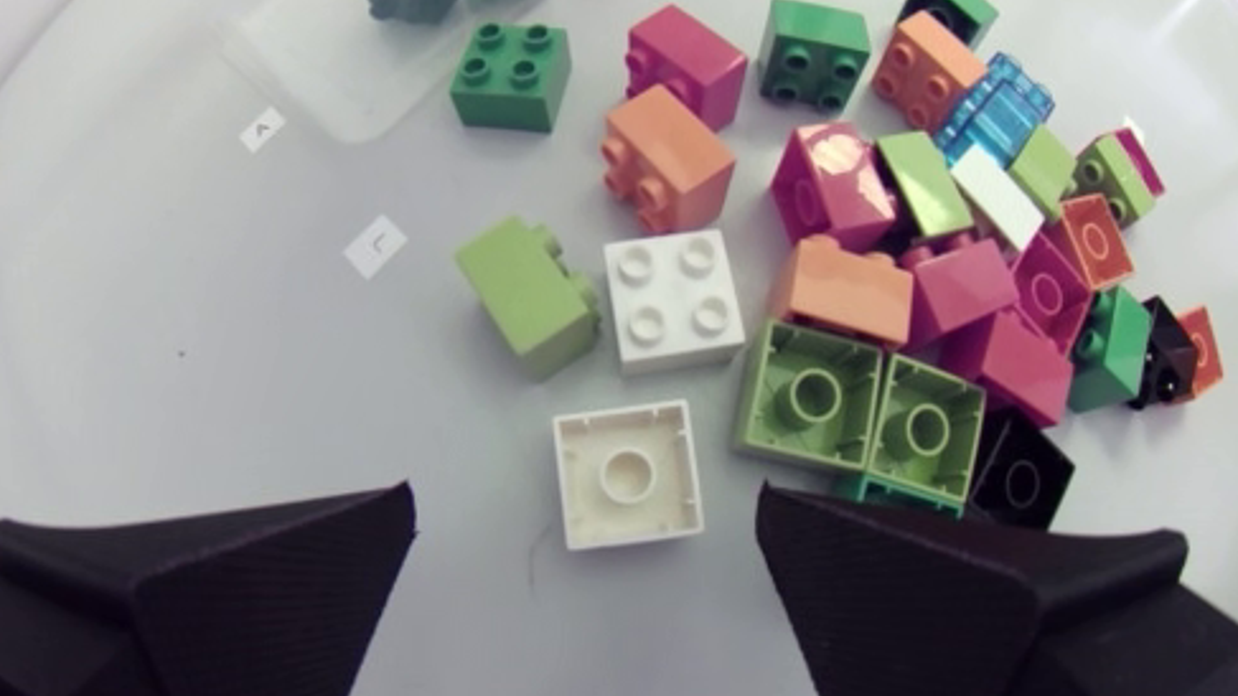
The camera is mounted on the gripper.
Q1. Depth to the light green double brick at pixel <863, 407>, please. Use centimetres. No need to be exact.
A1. 13 centimetres.

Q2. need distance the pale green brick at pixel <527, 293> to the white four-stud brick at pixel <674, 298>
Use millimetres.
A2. 37 millimetres.

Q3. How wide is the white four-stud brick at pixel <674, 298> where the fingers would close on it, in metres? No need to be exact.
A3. 0.03 metres.

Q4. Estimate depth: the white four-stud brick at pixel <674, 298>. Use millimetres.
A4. 142 millimetres.

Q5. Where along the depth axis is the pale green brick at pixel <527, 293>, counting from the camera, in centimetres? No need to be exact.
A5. 13 centimetres.

